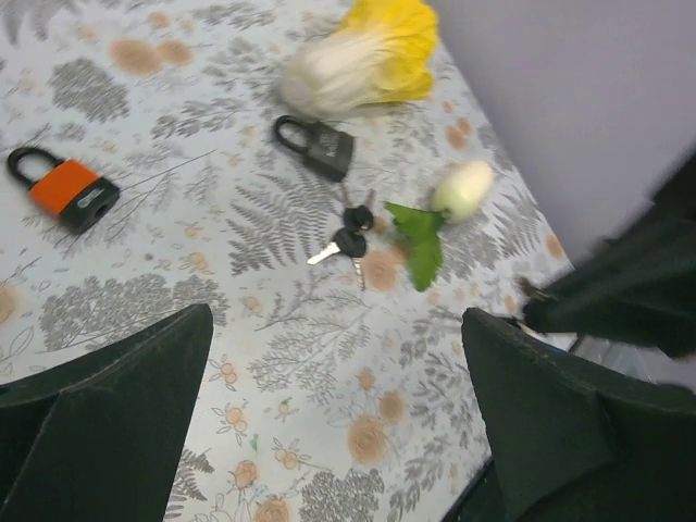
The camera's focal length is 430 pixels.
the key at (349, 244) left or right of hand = right
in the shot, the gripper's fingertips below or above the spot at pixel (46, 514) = above
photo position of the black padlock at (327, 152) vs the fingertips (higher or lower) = higher
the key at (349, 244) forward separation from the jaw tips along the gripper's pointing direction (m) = 0.22
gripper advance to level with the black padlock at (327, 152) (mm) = 293
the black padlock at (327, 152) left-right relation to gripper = left
